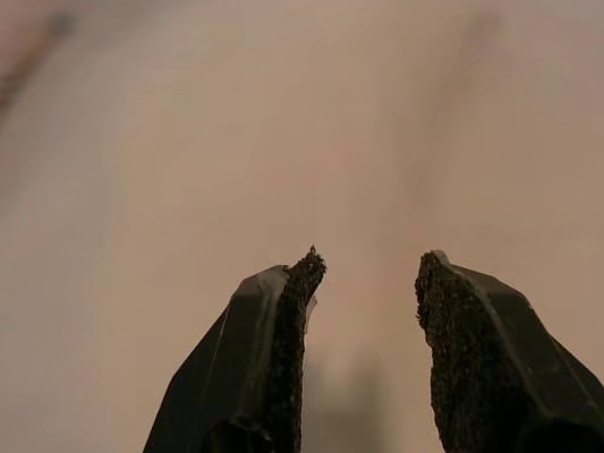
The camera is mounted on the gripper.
<question>From the camera, how far is point column 475, row 421? Report lengths in inches.</question>
<answer>2.8 inches</answer>
<question>How far is point column 166, row 420 away from point column 475, row 421? Report lengths in inches.</question>
<answer>1.8 inches</answer>
<question>What distance separates point column 535, row 406 from the camera? Report lengths in inches.</question>
<answer>2.2 inches</answer>
<question>Estimate the camera's range to point column 178, row 421. Report lengths in inches.</question>
<answer>2.4 inches</answer>
<question>What's the distance to point column 295, row 437 from the camera position? Report lengths in inches.</question>
<answer>2.8 inches</answer>
<question>Distance from point column 533, row 313 to point column 535, row 406? Report lengths in inches.</question>
<answer>0.7 inches</answer>
<question>How far from point column 496, row 288 is point column 295, row 437? Report lengths in inches.</question>
<answer>1.6 inches</answer>
